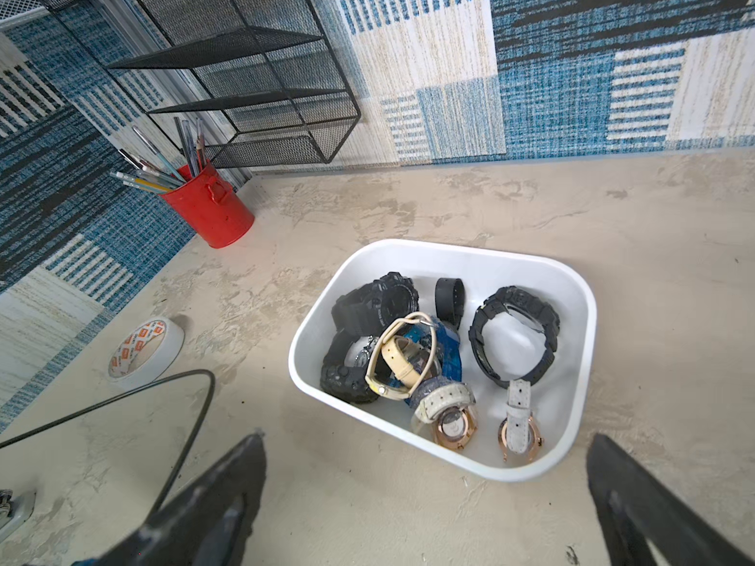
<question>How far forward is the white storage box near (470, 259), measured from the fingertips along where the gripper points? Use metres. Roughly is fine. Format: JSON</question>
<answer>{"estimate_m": 0.23}</answer>
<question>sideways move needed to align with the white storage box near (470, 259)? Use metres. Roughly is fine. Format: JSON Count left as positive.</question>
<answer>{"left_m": -0.04}</answer>
